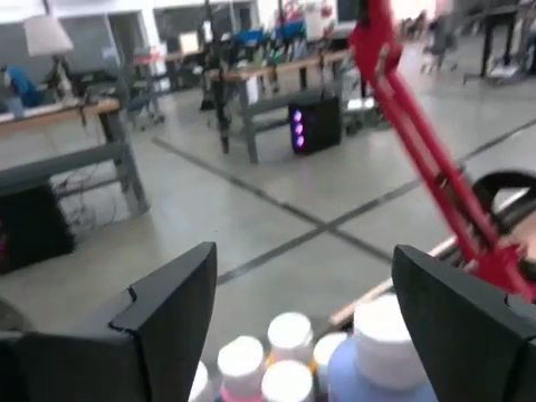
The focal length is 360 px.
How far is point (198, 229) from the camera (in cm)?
241.4
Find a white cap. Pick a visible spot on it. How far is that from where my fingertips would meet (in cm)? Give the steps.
Where the fingertips would meet: at (307, 267), depth ≈ 11.0 cm
White cap: at (287, 384), depth ≈ 18.5 cm
Ahead = object depth − fingertip depth = 18.5 − 11.0 = 7.5 cm
Right of the fingertips ≈ -0.3 cm
Down from the fingertips ≈ 7.4 cm
Total distance = √(ahead² + right² + down²) = √(7.5² + (-0.3)² + 7.4²) = 10.5 cm
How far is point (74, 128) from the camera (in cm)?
301.8
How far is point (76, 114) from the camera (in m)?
2.382
